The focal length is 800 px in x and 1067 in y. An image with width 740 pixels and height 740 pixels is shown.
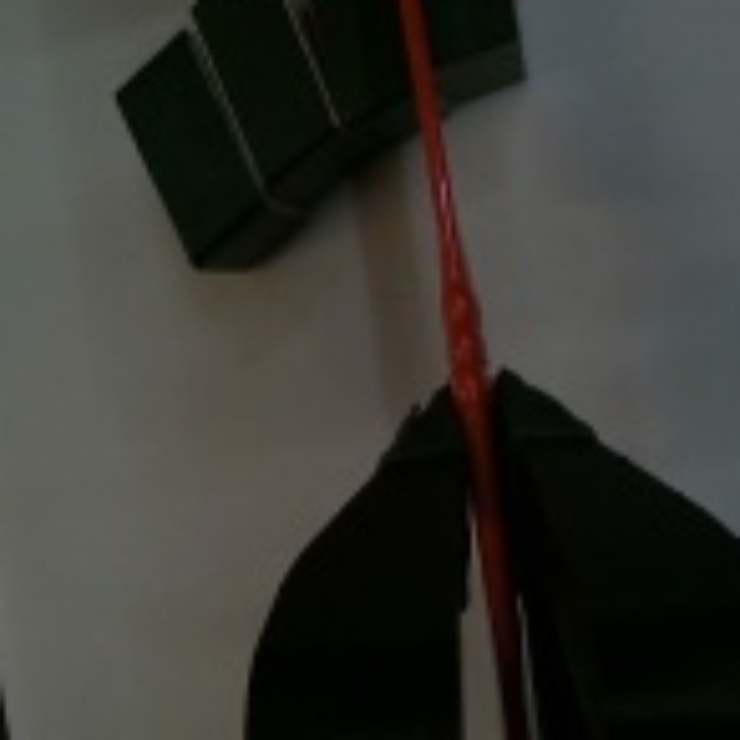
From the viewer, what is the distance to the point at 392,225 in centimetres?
20.6

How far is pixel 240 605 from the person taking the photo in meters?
0.22

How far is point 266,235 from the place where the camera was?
19.9 centimetres

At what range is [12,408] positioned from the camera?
0.23 meters

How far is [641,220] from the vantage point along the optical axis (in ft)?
0.63

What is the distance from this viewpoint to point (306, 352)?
214mm

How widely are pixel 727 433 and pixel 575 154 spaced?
0.07m

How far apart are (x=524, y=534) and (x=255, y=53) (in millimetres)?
107

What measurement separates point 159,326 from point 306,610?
6.03 inches

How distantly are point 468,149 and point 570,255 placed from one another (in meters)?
0.03

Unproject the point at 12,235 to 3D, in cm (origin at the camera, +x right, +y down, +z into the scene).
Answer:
(-9.9, -2.8, 23.2)

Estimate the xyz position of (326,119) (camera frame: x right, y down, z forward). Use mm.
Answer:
(-9, -40, 171)

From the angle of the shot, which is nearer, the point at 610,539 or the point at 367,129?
the point at 610,539

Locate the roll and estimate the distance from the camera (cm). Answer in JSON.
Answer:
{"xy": [316, 48], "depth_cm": 17.0}

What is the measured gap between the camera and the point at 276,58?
0.566ft

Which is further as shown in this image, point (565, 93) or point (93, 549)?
point (93, 549)

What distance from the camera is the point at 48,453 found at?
23.3 centimetres

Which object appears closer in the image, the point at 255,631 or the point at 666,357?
the point at 666,357
